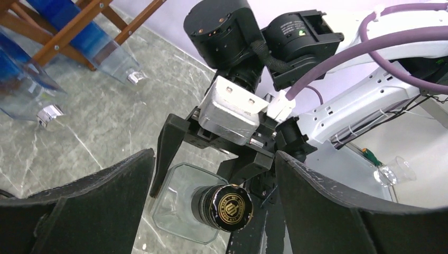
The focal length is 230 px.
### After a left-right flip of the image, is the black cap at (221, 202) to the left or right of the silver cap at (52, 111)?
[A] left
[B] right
[A] left

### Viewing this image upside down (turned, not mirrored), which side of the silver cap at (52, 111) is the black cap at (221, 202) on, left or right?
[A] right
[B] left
[B] left

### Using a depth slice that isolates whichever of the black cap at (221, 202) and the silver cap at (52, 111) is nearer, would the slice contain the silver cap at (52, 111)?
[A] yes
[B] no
[B] no

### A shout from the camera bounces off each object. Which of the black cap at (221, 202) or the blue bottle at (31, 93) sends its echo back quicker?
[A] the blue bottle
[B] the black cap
[B] the black cap

